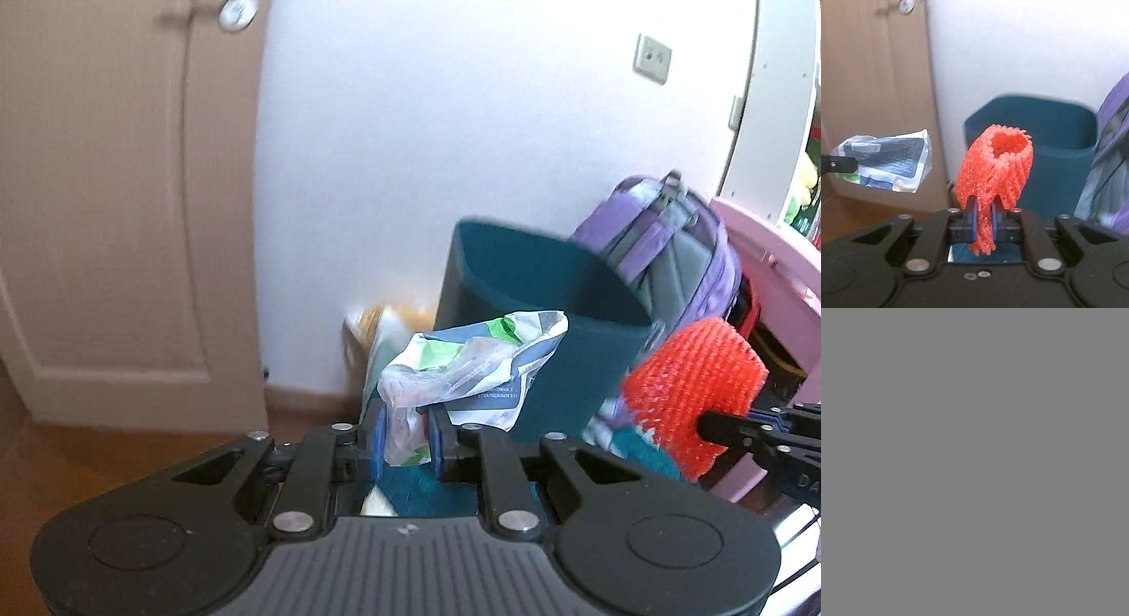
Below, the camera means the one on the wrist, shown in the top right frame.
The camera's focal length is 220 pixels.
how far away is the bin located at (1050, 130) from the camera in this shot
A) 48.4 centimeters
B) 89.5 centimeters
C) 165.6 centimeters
A
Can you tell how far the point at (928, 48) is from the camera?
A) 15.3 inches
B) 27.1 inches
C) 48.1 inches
B
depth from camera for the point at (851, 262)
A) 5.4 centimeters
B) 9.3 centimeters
A
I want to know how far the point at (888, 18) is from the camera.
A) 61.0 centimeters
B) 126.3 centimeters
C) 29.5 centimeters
A
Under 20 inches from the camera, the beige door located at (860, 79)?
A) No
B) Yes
A
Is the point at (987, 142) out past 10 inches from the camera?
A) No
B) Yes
A
